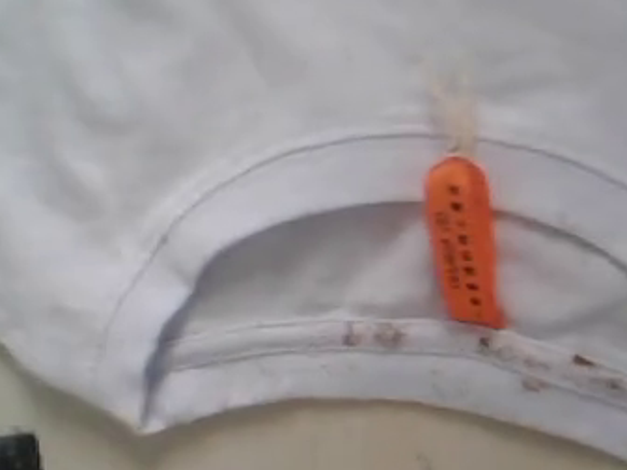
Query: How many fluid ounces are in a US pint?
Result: 16 fluid ounces
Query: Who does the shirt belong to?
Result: The photo doesn't show who owns it, so I can't tell.
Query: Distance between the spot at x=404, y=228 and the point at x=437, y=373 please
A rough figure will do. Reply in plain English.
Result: Roughly 4 cm.
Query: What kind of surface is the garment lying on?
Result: A plain, pale beige surface
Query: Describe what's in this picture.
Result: A white shirt with brownish stains along its neckline lies flat, with an orange tag with dark markings attached near the collar.
